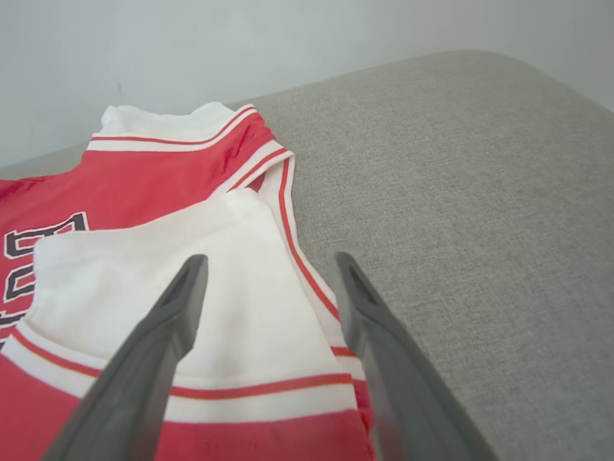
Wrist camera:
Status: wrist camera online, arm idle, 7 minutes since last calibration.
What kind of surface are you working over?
A plain grey, flat surface

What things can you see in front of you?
I can see a red and white garment with dark-outlined markings, a grey surface, a pale background and my two dark gripper fingers.

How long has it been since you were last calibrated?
It has been 7 minutes since my last calibration.

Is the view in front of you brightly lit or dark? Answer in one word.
Bright

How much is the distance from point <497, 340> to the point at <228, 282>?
About 12.4 centimetres, straight-line.

